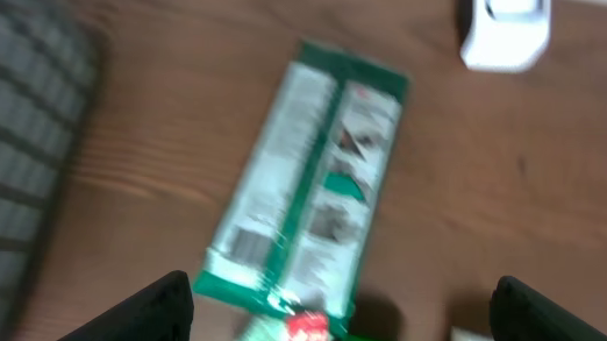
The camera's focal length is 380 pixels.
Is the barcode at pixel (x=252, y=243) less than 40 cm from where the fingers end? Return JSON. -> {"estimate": true}
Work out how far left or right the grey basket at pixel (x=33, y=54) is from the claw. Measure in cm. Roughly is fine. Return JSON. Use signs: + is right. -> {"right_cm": -23}
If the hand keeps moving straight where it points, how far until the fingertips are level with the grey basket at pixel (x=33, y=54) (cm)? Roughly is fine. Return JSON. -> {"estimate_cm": 21}
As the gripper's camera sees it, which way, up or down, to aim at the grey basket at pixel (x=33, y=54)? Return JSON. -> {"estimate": "up"}
